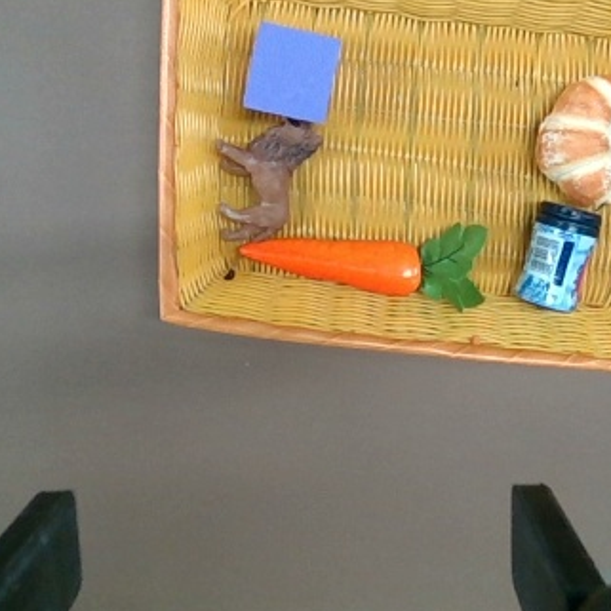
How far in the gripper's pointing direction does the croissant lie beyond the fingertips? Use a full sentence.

The axial distance from the jaws to the croissant is 38.7cm.

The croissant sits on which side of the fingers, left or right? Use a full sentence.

To bring the tool in line with the croissant, nudge it right.

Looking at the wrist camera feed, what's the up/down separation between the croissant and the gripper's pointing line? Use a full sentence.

To line the gripper up with the croissant in its own frame, it must move 6.6cm up.

